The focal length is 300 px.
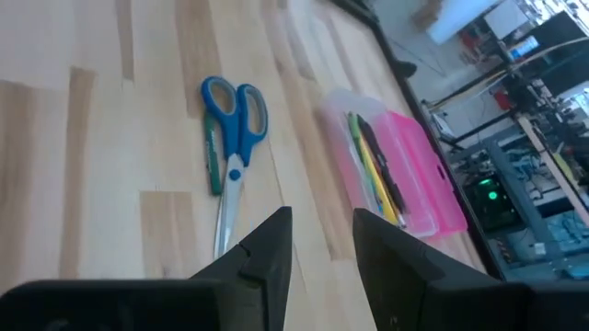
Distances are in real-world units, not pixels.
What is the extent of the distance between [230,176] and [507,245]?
3.23 meters

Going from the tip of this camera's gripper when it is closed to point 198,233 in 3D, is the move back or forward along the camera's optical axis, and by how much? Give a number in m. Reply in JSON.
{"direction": "forward", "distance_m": 0.119}

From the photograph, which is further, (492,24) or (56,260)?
(492,24)

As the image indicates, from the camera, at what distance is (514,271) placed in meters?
2.72

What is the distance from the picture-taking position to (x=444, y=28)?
4258mm

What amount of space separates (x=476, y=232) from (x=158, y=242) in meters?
0.58

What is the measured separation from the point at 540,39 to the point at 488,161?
1.27m

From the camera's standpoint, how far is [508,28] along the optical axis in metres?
3.52

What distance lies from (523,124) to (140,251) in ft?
10.87

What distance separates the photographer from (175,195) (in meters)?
0.23

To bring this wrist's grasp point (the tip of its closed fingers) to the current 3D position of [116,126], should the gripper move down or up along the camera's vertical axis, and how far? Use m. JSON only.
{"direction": "up", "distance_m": 0.049}

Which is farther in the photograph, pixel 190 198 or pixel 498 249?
pixel 498 249

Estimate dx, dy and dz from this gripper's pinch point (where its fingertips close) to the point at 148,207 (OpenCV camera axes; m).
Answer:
(-0.116, 0.010, 0.104)

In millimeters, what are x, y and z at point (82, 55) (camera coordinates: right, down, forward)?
(-167, -87, 232)

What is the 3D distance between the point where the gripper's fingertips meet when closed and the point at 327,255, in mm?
211

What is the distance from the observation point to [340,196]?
366 mm

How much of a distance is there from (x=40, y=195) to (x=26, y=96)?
71mm

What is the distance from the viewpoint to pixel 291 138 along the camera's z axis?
1.163 ft

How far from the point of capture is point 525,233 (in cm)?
260.1

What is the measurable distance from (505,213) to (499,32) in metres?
2.41

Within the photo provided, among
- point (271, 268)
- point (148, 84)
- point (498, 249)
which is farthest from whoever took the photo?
point (498, 249)

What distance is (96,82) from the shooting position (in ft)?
0.76

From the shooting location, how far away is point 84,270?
17.3cm

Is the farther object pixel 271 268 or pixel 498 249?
pixel 498 249

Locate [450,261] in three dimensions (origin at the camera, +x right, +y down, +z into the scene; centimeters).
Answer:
(3.5, 2.1, 6.6)

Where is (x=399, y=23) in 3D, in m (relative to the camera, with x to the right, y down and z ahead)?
(1.602, -2.211, 4.585)

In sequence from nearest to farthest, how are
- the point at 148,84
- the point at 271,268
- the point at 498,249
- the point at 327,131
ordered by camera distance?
the point at 271,268 < the point at 148,84 < the point at 327,131 < the point at 498,249
